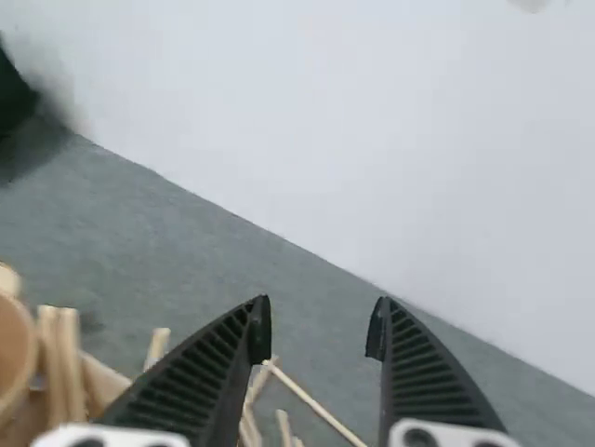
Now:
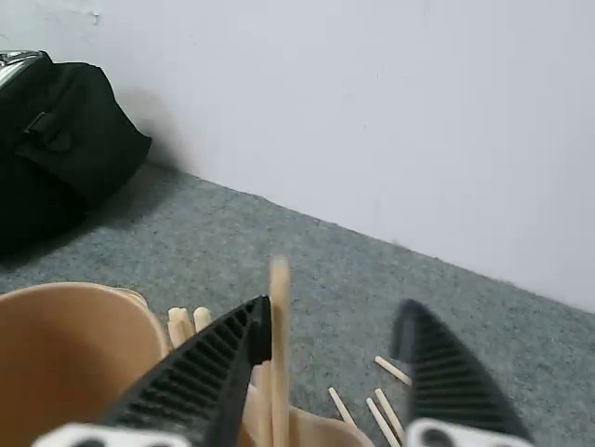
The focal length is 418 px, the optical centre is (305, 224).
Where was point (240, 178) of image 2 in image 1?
[134, 148]
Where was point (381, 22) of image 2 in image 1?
[282, 36]
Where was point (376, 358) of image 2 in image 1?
hidden
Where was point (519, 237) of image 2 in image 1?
[374, 237]
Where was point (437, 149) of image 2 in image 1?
[319, 155]
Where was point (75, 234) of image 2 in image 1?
out of view
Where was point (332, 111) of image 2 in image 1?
[231, 103]
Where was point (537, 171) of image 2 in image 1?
[393, 188]
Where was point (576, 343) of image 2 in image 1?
hidden
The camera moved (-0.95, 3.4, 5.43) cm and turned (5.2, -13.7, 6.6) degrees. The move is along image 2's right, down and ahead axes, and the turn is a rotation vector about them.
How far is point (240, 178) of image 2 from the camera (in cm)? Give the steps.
Match in image 1: (134, 148)
Lens distortion: small
Without the rotation = (134, 148) rotated by (-5.2, 13.7, -6.6) degrees = (238, 203)
Parallax in y = 203 − 178 = 25 px
Pixels from centre = 203 − 224 = -21 px
Depth = (focal length × move down − pixels from centre × move ahead) / parallax = (418 × 3.4 − (-21) × 5.43) / 25 = (1421.2 − (-114.03)) / 25 = 1535.23 / 25 = 61.4 cm
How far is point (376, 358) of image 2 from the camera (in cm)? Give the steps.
Match in image 1: hidden, so can't triangulate
Estimated depth ≈ 38.3 cm
